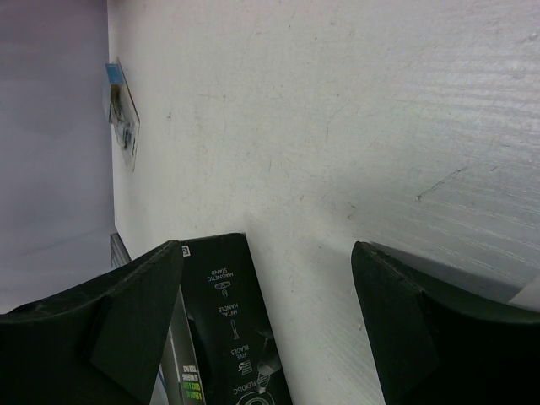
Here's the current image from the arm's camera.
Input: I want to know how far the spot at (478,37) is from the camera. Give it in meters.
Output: 0.102 m
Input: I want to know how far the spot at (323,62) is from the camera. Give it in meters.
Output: 0.160 m
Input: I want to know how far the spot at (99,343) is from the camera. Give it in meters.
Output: 0.078 m
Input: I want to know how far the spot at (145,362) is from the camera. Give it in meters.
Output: 0.106 m
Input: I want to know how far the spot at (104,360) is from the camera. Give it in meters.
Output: 0.080 m
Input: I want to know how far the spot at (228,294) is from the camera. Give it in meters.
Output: 0.214 m
